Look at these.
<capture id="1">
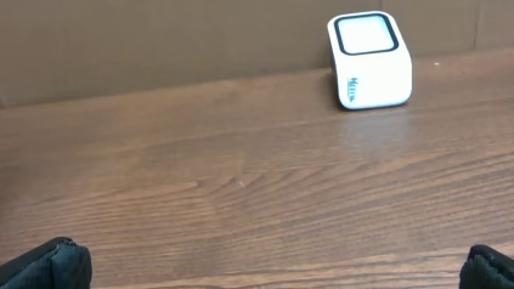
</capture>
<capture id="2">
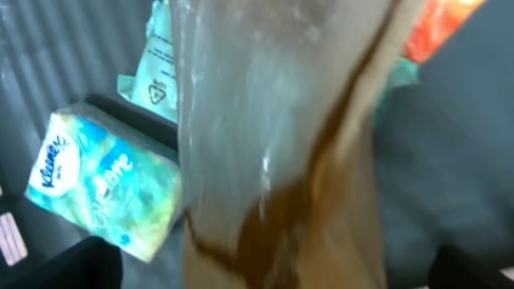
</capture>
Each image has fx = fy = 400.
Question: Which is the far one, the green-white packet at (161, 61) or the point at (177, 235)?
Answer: the point at (177, 235)

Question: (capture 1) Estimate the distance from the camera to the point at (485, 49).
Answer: 23.1 in

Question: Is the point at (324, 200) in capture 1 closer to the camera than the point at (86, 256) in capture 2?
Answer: no

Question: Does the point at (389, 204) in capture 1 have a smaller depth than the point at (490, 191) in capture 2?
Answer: no

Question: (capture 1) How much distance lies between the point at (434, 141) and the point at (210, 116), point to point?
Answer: 10.9 in

